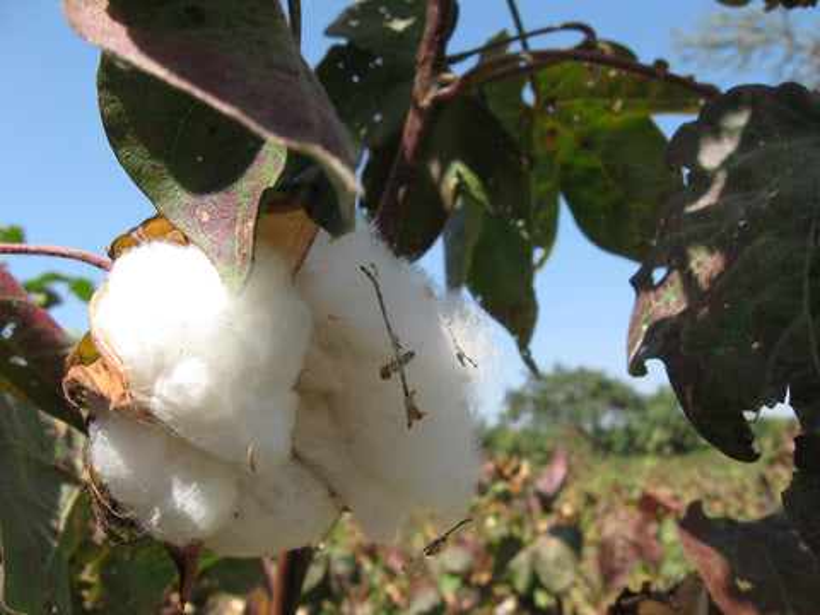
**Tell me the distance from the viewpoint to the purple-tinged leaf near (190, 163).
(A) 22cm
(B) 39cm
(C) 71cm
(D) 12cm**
A

